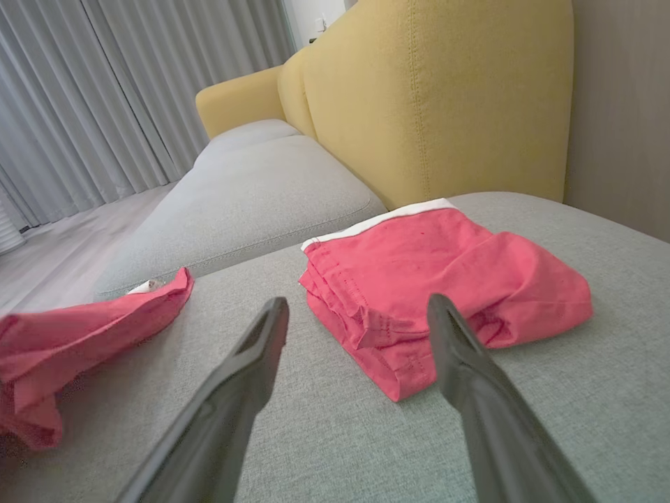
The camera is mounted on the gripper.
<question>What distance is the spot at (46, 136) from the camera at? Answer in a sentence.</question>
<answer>In camera coordinates, the spot at (46, 136) has a depth of 317.5 cm.</answer>
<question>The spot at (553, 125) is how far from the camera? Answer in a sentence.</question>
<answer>Judging by eye, the spot at (553, 125) is 57.8 cm from the camera.</answer>
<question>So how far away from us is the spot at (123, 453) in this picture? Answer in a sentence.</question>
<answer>Looking through the camera, the spot at (123, 453) is about 20.1 cm away.</answer>
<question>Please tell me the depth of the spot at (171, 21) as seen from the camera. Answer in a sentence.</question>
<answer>The spot at (171, 21) appears at a camera distance of 306.8 cm.</answer>
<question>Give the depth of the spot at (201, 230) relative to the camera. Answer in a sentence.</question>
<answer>The range from the camera to the spot at (201, 230) is 64.4 cm.</answer>
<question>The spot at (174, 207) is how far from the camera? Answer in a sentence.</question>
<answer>The camera is separated from the spot at (174, 207) by 83.1 cm.</answer>
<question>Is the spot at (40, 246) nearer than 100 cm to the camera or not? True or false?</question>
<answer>False.</answer>
